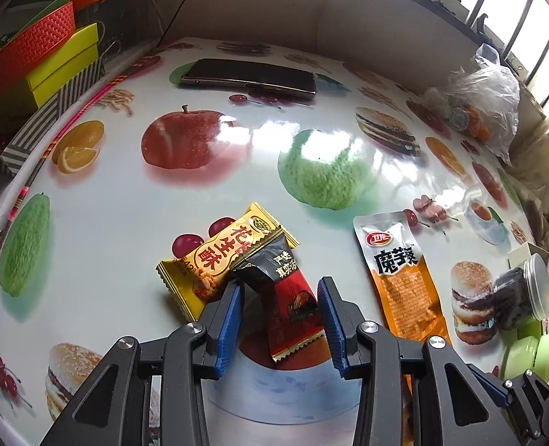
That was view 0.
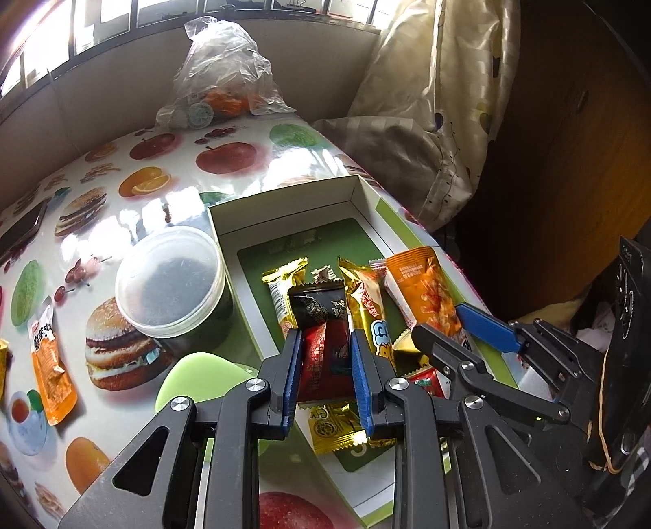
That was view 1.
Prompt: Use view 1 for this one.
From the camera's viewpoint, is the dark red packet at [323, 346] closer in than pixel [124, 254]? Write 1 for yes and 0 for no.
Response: 1

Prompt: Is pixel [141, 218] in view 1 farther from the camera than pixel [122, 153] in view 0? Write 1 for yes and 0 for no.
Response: 1

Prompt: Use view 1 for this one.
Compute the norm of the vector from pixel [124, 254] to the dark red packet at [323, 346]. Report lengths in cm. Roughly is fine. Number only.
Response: 21

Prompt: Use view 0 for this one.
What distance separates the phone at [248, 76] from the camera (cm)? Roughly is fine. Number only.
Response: 23

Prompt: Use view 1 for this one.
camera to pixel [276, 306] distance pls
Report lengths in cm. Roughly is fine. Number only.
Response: 17

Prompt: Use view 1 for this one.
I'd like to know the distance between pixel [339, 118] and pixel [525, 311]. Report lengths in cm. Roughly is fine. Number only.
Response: 85

